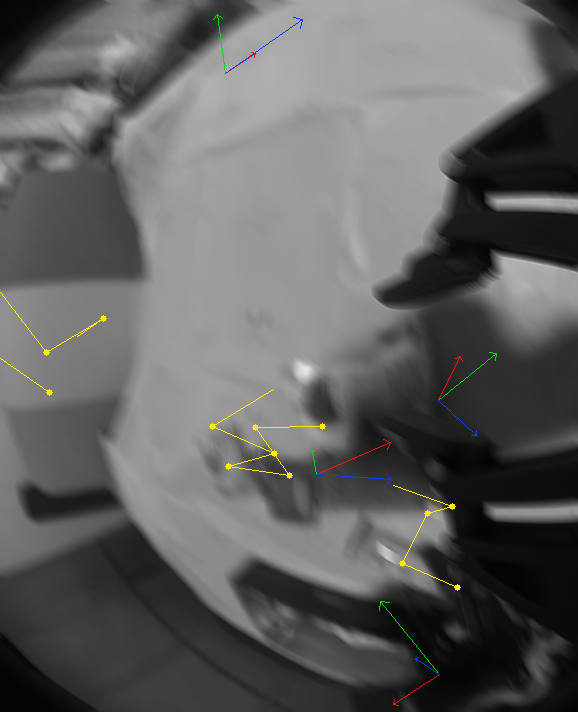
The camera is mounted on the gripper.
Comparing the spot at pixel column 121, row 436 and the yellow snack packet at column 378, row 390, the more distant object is the spot at pixel column 121, row 436.
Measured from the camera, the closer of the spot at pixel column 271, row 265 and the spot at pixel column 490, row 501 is the spot at pixel column 490, row 501.
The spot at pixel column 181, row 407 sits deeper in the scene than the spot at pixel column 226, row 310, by 6.2 cm.
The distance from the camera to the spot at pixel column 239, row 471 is 25.0 cm.
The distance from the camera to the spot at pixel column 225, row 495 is 27.2 cm.
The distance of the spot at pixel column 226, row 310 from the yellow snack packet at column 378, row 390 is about 17.0 cm.
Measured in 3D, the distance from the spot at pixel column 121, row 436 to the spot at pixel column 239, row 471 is 59.8 cm.
